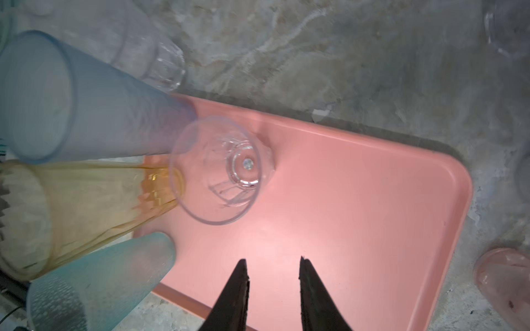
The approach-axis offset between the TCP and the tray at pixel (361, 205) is 109 millimeters.
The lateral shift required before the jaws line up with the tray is 105 millimeters right.
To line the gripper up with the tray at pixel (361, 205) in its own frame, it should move 105 millimeters right and 46 millimeters down.
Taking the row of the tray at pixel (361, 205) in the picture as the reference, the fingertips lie below it.
